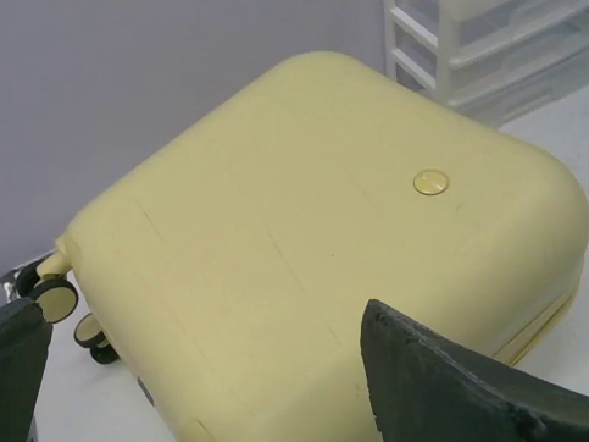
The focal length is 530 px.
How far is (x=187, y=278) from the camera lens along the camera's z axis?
1.437ft

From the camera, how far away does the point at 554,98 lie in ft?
2.62

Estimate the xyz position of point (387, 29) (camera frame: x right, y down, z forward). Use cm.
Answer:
(13.0, -27.5, 80.3)

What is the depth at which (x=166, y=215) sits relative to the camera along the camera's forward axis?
0.48 meters

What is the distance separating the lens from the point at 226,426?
36.1 centimetres

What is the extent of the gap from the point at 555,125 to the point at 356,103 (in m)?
0.38

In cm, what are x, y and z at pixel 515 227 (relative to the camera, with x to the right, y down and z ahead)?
(16.4, 0.6, 42.4)

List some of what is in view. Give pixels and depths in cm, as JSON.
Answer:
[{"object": "luggage", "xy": [314, 254], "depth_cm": 43.2}]

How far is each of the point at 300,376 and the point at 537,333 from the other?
228 mm

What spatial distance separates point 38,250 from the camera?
0.79 m

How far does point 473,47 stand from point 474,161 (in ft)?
0.91

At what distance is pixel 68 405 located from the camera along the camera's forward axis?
2.065ft

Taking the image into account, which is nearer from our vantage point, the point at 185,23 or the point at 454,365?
the point at 454,365

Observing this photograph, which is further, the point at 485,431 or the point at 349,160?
the point at 349,160

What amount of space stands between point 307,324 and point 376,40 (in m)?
0.55

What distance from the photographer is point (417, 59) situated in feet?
2.52

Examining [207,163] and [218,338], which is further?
[207,163]

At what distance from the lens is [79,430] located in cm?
60.8
